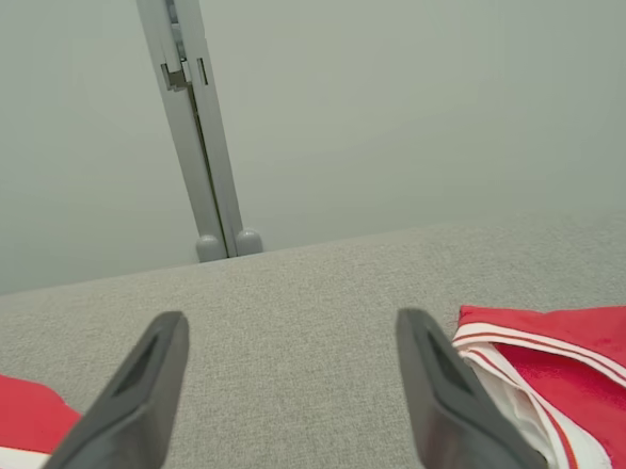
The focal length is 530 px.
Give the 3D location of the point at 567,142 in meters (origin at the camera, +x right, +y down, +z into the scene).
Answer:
(0.380, -0.136, 0.831)

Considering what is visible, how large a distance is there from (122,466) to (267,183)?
75.8 centimetres

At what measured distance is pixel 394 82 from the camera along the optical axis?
30.36 inches

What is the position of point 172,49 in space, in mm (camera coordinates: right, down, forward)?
(-192, -251, 729)

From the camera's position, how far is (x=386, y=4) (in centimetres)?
72.5

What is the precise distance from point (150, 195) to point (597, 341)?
26.27 inches

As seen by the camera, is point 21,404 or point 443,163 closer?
point 21,404

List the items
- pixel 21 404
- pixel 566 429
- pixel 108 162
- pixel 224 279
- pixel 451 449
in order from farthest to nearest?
pixel 108 162
pixel 224 279
pixel 21 404
pixel 566 429
pixel 451 449

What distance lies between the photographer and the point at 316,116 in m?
0.782

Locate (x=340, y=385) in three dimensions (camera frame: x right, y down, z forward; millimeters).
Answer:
(17, 93, 318)

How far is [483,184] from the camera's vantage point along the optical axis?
85.0cm

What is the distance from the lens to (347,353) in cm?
34.4

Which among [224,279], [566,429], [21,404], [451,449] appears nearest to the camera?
[451,449]

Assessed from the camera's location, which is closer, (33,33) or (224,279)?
(224,279)

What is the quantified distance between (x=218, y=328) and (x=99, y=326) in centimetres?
10.2

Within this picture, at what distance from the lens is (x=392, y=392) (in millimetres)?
310

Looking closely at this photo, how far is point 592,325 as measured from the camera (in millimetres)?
308

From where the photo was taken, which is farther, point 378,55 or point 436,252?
point 378,55

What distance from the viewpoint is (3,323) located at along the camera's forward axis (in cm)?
43.5

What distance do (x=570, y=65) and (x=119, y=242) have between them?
2.349ft

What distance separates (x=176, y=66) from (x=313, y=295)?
467mm

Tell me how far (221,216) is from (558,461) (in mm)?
674

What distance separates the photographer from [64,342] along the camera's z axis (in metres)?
0.388
